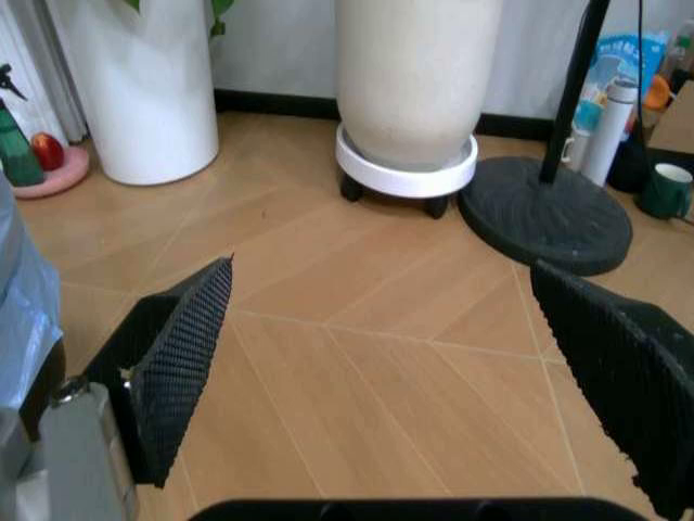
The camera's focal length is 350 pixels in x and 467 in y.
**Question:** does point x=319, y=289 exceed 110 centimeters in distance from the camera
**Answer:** nope

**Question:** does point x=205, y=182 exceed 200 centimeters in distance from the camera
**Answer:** nope

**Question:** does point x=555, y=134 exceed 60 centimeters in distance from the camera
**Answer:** yep

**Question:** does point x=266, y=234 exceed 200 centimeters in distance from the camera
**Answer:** nope

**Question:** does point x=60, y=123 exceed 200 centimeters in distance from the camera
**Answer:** nope

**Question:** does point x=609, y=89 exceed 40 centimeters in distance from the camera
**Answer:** yep

